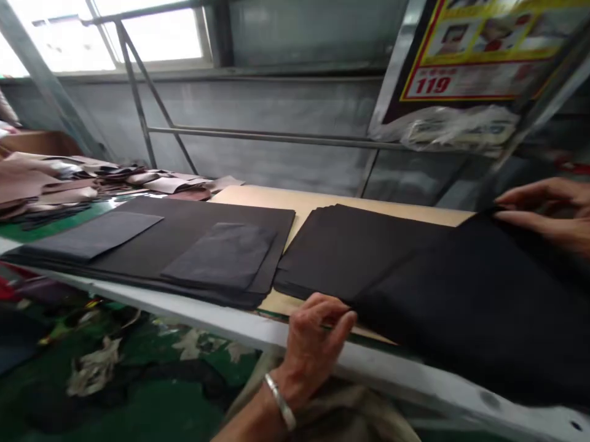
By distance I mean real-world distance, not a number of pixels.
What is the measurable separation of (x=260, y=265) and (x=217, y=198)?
1.508 ft

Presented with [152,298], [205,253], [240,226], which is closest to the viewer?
[152,298]

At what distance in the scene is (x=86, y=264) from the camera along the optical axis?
37.5cm

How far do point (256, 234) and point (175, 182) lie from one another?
1.955 feet

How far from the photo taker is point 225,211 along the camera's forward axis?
0.633 m

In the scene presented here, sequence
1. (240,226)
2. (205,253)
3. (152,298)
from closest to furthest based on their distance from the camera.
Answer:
(152,298), (205,253), (240,226)

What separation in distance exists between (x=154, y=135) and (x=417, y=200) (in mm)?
2483

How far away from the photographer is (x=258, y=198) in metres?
0.743

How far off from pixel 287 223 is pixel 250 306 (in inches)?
12.61

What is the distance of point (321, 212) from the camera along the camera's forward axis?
0.664 meters

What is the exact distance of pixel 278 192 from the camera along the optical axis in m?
0.817

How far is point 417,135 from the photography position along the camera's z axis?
722mm

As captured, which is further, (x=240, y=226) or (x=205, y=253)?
(x=240, y=226)

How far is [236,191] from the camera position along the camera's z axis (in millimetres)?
795

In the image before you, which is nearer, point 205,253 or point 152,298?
point 152,298

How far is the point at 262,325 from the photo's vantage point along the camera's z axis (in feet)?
1.027

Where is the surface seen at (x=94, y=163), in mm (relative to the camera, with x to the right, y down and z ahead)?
(-1032, -398, 925)

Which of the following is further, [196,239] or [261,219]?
[261,219]

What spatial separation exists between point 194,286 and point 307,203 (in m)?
0.506

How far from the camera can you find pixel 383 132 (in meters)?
0.883

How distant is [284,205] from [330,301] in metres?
0.487

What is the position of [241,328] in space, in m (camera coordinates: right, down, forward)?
(-0.086, 0.225, 0.303)

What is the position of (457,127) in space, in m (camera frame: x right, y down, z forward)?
(0.493, -0.384, 0.655)
